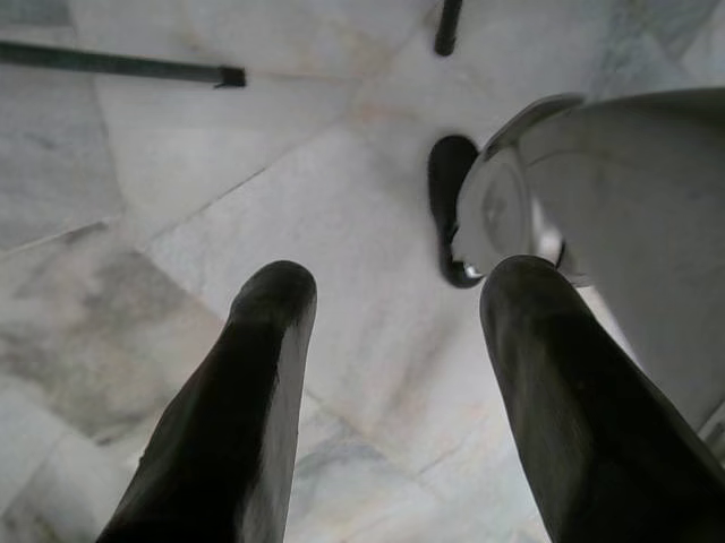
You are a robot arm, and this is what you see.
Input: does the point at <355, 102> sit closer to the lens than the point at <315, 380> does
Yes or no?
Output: Yes
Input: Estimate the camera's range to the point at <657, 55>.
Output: 0.504 meters
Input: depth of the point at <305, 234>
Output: 0.565 meters
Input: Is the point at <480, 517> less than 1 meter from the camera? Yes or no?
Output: Yes
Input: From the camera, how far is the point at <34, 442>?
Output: 0.655 meters
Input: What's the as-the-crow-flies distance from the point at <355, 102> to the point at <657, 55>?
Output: 0.341 meters
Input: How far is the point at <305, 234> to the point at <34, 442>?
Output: 0.513 meters
